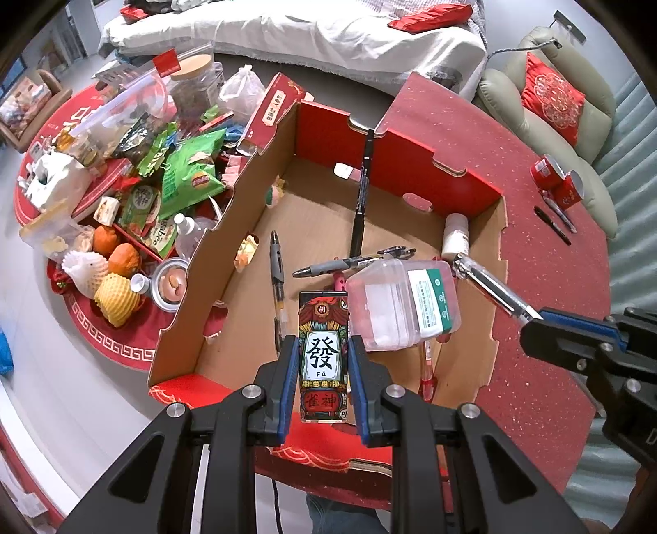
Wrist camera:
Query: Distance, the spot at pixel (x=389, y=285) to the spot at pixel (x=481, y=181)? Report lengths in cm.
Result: ~16.4 cm
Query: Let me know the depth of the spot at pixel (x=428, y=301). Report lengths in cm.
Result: Estimated at 18.6 cm.
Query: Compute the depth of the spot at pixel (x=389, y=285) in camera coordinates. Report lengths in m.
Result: Roughly 0.189 m from the viewpoint.
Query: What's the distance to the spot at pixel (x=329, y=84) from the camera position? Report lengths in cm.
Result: Looks like 96.0 cm.
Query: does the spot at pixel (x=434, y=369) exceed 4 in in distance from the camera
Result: yes
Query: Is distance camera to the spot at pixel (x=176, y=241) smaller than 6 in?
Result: no
